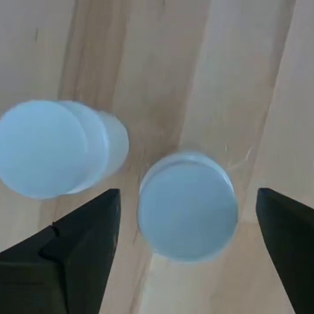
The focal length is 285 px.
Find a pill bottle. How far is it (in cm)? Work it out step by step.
Position in the image: (188, 207)
Edge pixels: (139, 206), (237, 206)
Span in the image = 237 − 139 = 98 px
Physical span ≈ 3.5 cm
Depth = focal length × physical span ÷ span in the image = 285 × 3.5 ÷ 98 = 10.2 cm
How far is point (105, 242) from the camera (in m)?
0.09
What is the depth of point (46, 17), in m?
0.17
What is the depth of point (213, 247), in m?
0.10
